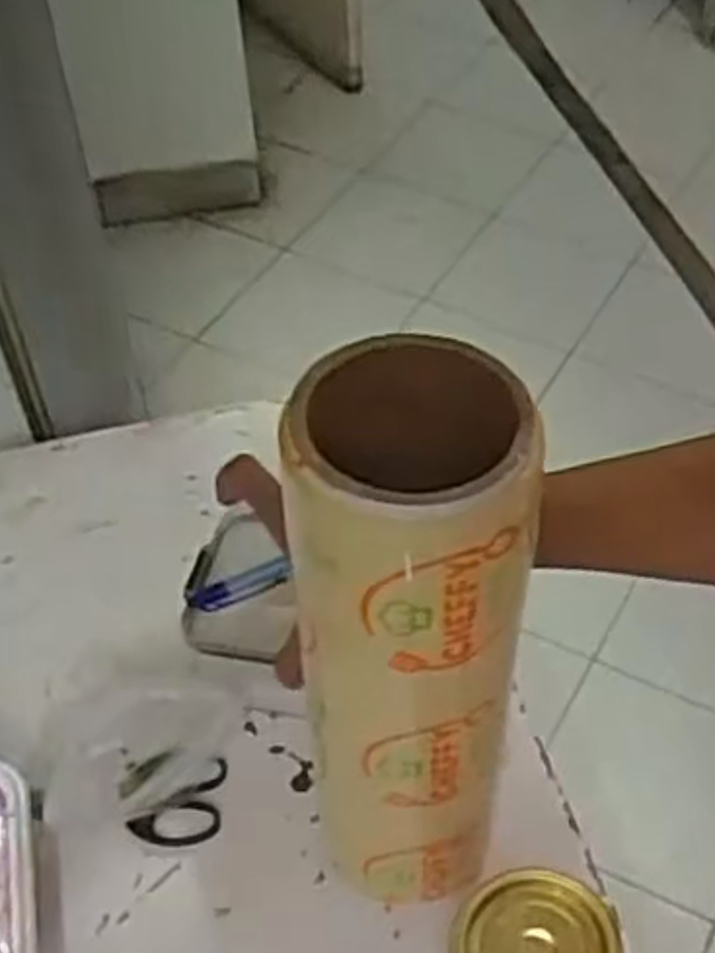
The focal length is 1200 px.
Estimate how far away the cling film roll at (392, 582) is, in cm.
52.4
